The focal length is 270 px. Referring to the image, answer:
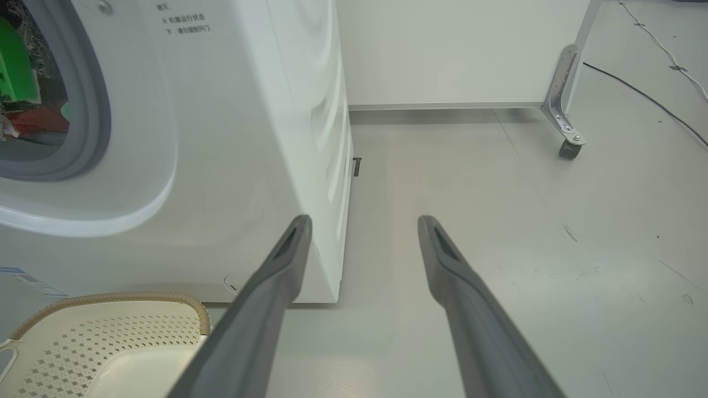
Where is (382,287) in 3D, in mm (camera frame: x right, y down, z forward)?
(50, 156, 468)

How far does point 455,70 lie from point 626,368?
26.36 inches

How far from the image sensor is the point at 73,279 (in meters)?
0.405

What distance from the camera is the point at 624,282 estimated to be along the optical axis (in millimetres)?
439

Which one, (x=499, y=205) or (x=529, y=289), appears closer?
(x=529, y=289)

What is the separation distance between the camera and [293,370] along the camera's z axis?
0.387 meters

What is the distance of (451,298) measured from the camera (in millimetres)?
74

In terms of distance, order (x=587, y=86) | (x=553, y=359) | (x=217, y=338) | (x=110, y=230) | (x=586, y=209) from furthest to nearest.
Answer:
(x=587, y=86) > (x=586, y=209) > (x=553, y=359) > (x=110, y=230) > (x=217, y=338)

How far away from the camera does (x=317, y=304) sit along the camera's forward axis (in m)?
0.453

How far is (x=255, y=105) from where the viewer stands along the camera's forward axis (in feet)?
0.621

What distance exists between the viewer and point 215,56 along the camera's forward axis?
16.7 centimetres

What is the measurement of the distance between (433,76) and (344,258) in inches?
20.79

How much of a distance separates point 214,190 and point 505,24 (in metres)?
0.711

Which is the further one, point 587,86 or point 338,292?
point 587,86

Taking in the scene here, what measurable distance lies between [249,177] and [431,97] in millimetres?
656

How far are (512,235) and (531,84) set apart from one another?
44.1 centimetres

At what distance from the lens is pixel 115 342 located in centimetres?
39.6

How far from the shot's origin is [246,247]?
31.9 centimetres

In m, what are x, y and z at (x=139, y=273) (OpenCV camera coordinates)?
(-0.304, 0.111, 0.379)

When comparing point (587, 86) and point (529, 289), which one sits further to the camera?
point (587, 86)

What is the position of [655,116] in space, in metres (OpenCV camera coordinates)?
(0.910, -0.238, 0.774)

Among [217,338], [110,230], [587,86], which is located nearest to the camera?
[217,338]

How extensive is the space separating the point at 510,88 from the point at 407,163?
1.141ft
